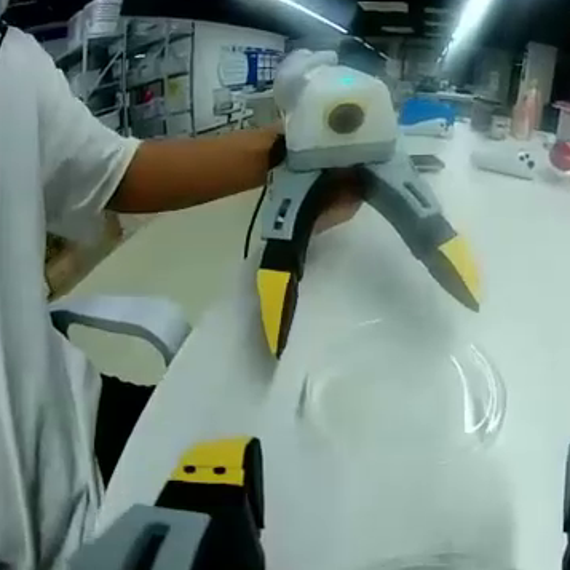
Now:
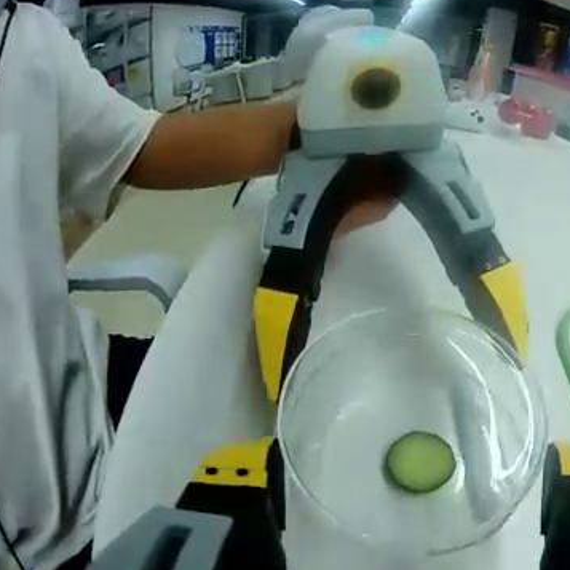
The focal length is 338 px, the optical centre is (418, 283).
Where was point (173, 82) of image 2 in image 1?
[213, 101]
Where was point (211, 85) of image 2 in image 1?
[252, 107]
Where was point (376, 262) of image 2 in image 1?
[406, 371]
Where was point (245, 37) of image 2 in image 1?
hidden
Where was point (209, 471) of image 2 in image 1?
on the gripper
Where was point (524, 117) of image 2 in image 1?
out of view
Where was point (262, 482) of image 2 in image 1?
on the gripper
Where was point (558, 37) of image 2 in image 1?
out of view
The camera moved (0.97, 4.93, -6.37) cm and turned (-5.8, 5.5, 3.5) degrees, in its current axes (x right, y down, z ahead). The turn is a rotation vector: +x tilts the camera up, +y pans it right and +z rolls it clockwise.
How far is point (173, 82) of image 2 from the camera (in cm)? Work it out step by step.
Same point in image 1: (213, 101)
Lens distortion: too large to triangulate
Depth by eye: about 391.2 cm
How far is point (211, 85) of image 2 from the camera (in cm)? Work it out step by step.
Same point in image 1: (252, 107)
Lens distortion: too large to triangulate
Depth by eye: about 449.1 cm
